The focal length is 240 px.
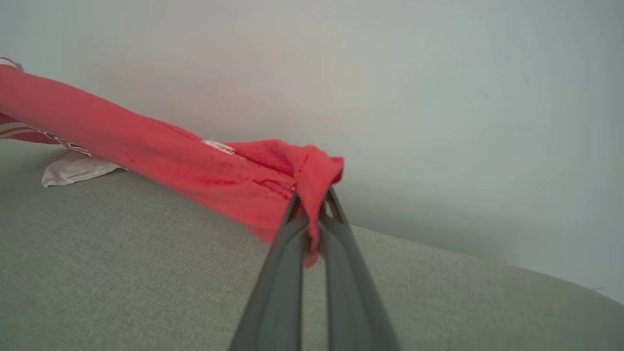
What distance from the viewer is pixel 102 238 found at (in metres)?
0.22

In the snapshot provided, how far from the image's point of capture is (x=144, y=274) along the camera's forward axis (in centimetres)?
20.2

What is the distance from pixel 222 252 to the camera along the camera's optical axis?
22.2cm

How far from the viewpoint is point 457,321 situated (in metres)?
0.19

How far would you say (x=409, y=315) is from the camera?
0.633 feet

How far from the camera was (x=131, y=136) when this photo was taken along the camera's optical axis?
18.7 cm

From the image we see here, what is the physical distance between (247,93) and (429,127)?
0.756 ft

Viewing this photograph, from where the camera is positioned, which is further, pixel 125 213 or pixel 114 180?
pixel 114 180

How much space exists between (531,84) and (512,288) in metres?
0.20

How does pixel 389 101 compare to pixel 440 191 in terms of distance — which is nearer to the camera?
pixel 389 101

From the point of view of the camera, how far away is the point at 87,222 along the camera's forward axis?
0.776 ft

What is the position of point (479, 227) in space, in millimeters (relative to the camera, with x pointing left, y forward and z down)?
(-279, 385, 91)

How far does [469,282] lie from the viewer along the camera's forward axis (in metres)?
0.22

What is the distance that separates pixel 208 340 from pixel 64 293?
13.2cm

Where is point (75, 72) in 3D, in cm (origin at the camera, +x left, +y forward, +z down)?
(36.1, 34.6, -15.3)

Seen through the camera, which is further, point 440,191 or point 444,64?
point 440,191

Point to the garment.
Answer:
(146,150)

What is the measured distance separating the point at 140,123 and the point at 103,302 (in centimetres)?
14.9
